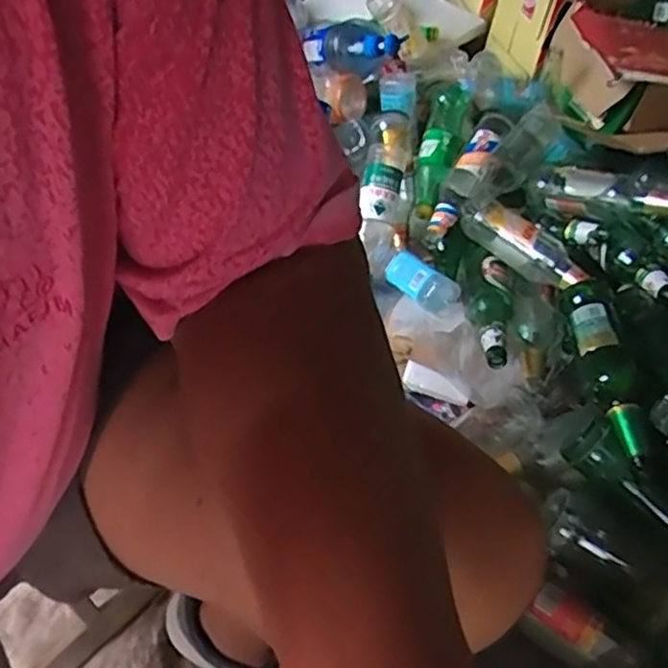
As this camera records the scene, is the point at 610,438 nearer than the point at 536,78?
Yes

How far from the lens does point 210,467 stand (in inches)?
10.80

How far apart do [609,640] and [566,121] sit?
0.774 m

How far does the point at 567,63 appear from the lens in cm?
111.6

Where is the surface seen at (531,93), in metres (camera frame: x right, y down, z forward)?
(0.356, -0.434, 1.208)

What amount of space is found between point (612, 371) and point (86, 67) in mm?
722

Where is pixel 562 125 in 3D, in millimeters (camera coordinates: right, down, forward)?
(377, -344, 1102)

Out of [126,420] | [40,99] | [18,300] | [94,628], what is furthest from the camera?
[94,628]

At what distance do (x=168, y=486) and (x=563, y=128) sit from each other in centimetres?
98.5

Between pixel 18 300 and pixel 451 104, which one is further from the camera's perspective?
pixel 451 104

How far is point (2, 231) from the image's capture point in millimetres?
215

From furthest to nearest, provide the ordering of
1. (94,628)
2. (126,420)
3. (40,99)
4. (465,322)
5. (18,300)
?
(465,322), (94,628), (126,420), (18,300), (40,99)

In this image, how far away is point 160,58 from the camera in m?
0.228

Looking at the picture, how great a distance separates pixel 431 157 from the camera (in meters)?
1.108

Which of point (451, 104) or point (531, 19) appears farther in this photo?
point (531, 19)

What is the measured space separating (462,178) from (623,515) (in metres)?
0.557

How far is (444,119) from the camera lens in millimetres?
1138

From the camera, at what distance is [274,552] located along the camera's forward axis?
207 mm

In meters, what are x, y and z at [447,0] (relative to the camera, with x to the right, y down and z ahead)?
(0.258, -0.756, 1.516)

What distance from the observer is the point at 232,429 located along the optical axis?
271 millimetres

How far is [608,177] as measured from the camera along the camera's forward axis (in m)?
0.967

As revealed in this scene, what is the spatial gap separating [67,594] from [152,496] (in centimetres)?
15.4

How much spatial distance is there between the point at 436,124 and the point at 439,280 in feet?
1.066
